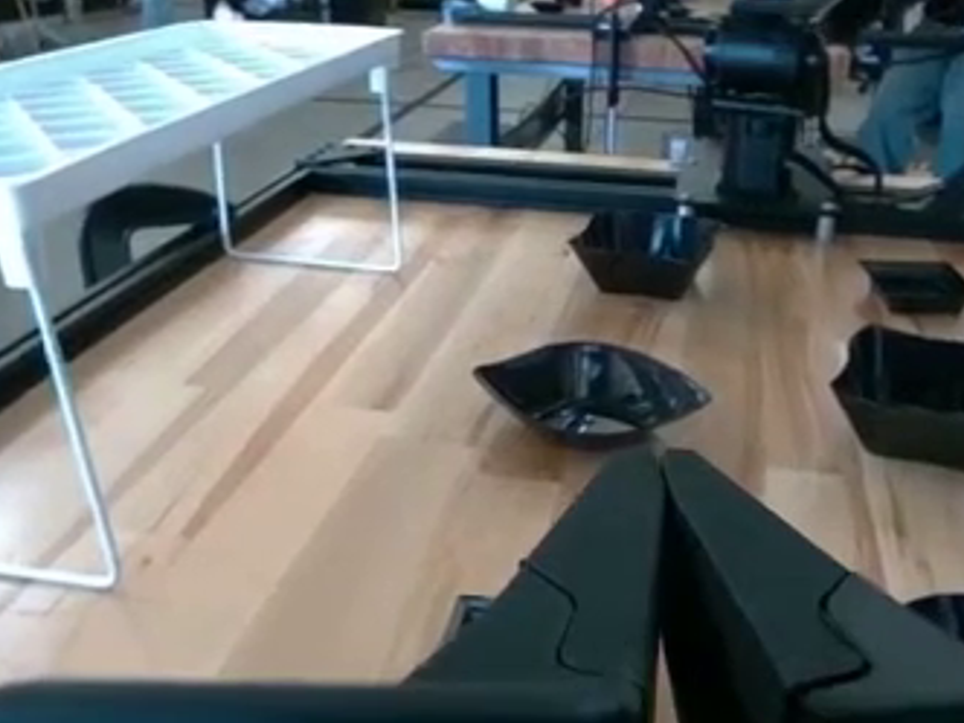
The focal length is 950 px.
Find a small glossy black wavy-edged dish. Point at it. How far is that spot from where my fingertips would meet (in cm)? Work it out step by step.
Where the fingertips would meet: at (672, 505), depth ≈ 11.0 cm
Small glossy black wavy-edged dish: at (587, 390), depth ≈ 46.7 cm
Forward = object depth - fingertip depth = 46.7 - 11.0 = 35.7 cm
Right of the fingertips ≈ -0.9 cm
Down from the fingertips ≈ 0.5 cm
Total distance = sqrt(forward^2 + right^2 + down^2) = sqrt(35.7^2 + (-0.9)^2 + 0.5^2) = 35.7 cm
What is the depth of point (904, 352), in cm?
49.9
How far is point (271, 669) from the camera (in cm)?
31.8
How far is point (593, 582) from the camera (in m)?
0.071
